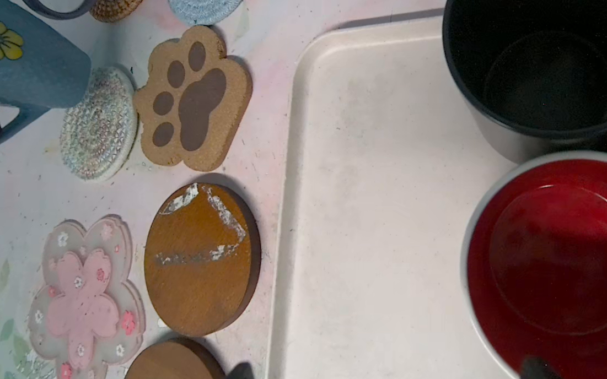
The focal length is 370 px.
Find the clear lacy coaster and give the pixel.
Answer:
(98, 124)

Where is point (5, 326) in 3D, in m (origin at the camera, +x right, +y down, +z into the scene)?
(-0.299, 0.131, 0.472)

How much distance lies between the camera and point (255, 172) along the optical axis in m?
0.31

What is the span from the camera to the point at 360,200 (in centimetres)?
25.3

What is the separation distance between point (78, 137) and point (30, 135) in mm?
96

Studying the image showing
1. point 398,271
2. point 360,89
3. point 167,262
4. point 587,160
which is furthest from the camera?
point 167,262

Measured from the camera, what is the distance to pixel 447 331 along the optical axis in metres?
0.21

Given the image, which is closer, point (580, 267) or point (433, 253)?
point (580, 267)

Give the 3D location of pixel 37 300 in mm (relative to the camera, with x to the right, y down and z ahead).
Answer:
(-254, 101, 442)

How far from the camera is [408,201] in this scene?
233 mm

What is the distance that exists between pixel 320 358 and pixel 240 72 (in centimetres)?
21.3

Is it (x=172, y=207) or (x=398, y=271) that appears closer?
(x=398, y=271)

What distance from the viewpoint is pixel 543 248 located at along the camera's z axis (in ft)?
0.59

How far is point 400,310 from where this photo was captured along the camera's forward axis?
23.2cm

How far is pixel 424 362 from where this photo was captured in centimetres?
22.2

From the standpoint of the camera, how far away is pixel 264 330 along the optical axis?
0.961 feet

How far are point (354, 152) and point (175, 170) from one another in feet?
0.57

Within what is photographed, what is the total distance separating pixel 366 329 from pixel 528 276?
0.11 m
